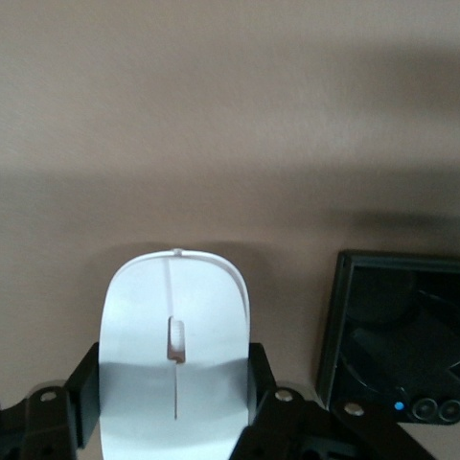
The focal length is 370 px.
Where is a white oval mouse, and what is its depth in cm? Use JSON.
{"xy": [176, 316], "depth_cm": 13.7}
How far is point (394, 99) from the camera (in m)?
0.166
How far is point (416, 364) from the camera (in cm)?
17.4
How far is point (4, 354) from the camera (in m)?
0.183
